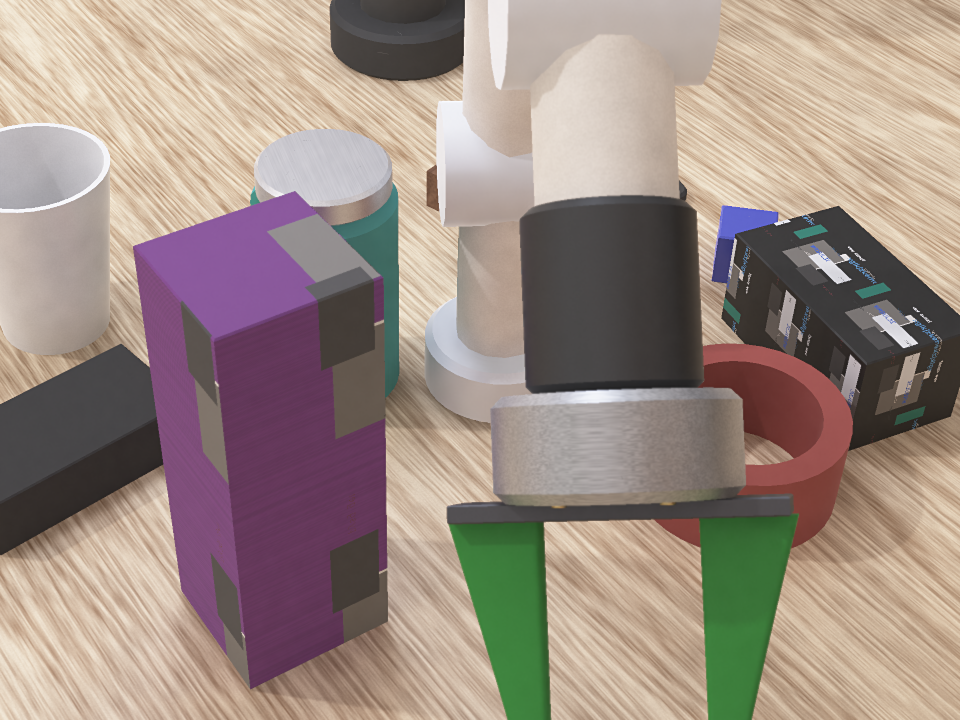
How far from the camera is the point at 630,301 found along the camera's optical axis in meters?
0.472

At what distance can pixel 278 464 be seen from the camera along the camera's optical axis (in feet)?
2.031

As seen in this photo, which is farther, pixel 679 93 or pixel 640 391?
pixel 679 93

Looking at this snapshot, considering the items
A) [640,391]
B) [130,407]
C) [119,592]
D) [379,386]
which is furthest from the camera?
[130,407]

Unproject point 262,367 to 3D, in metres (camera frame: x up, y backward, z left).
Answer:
(-0.003, -0.583, 0.081)

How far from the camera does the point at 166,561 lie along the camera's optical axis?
0.748 metres

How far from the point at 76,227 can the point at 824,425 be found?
0.392 metres

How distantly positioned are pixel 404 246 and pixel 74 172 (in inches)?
7.91

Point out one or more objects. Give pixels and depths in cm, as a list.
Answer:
- box (847,319): 80.7 cm

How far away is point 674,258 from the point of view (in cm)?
47.9

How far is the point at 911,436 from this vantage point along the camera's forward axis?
2.727ft

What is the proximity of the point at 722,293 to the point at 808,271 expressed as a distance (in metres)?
0.090

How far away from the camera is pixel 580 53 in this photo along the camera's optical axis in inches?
18.99

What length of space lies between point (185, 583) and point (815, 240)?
0.387 metres

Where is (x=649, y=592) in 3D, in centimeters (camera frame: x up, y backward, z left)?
(-11.0, -74.3, -8.0)

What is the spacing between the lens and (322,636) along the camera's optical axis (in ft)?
2.298

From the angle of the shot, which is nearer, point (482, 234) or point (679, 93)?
point (482, 234)

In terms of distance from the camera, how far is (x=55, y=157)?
0.855 meters
